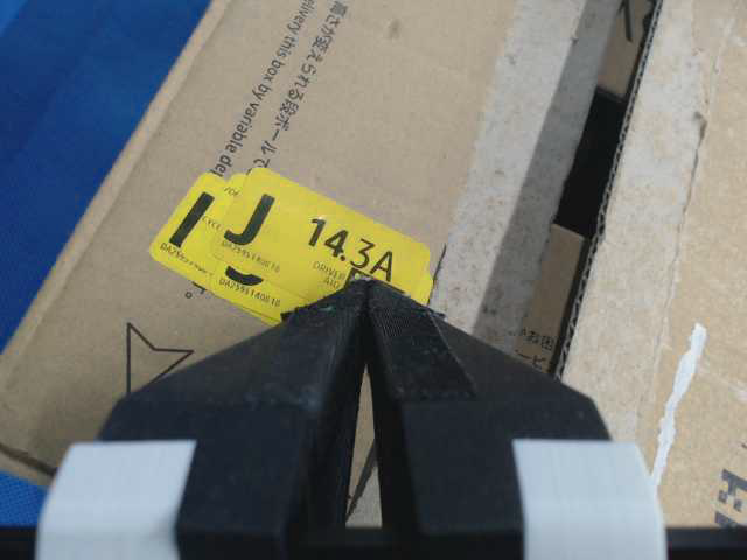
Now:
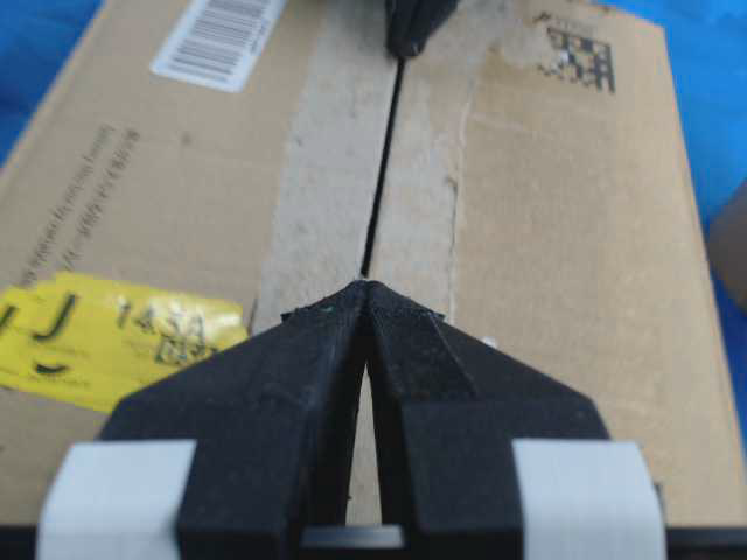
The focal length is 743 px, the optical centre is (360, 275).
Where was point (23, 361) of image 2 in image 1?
[216, 260]
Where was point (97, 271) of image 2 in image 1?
[293, 173]
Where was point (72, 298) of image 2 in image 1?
[268, 199]
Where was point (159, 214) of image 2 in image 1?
[360, 117]
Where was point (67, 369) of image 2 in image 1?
[257, 279]
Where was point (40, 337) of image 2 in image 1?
[233, 237]
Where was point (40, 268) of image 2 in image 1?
[235, 155]
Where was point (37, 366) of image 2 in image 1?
[229, 270]
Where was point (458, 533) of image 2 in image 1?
on the gripper
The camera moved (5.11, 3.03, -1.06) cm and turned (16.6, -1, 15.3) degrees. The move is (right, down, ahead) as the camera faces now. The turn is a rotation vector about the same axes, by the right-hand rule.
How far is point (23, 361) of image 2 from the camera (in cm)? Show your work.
Same point in image 1: (216, 260)
Lens distortion: small
With the camera's turn undone = (216, 260) rotated by (-16.6, 1, -15.3) degrees = (254, 517)
Shift in x = 254 − 23 = 231 px
Pixels from centre = 254 − 360 = -106 px
Depth = (focal length × move right − pixels from centre × move ahead) ÷ shift = (743 × 5.11 − (-106) × (-1.06)) ÷ 231 = (3796.73 − 112.36) ÷ 231 = 3684.37 ÷ 231 = 15.9 cm
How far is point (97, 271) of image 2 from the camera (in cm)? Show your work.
Same point in image 1: (293, 173)
Lens distortion: small
With the camera's turn undone = (293, 173) rotated by (-16.6, 1, -15.3) degrees = (310, 407)
Shift in x = 310 − 97 = 213 px
Pixels from centre = 310 − 360 = -50 px
Depth = (focal length × move right − pixels from centre × move ahead) ÷ shift = (743 × 5.11 − (-50) × (-1.06)) ÷ 213 = (3796.73 − 53) ÷ 213 = 3743.73 ÷ 213 = 17.6 cm
